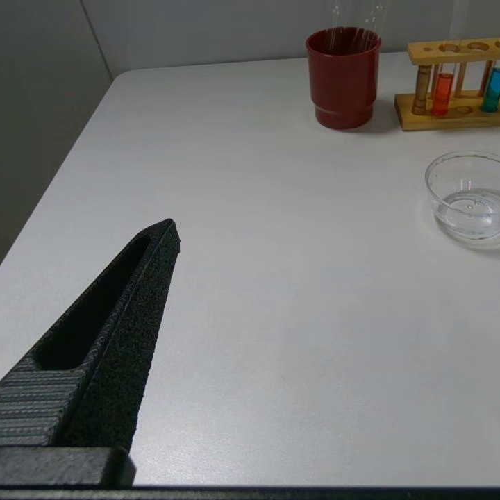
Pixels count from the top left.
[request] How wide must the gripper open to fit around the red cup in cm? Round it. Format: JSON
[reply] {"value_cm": 7}
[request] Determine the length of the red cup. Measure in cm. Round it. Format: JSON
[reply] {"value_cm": 11}
